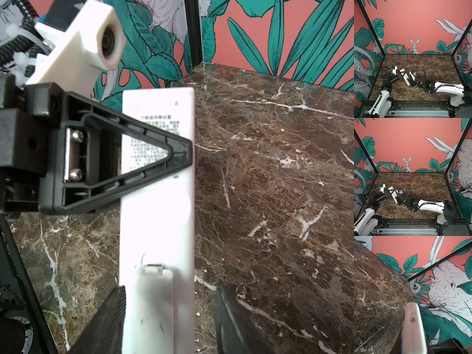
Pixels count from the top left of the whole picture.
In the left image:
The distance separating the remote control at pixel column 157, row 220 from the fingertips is 1.6 inches.
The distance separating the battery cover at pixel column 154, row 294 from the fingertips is 1.1 inches.
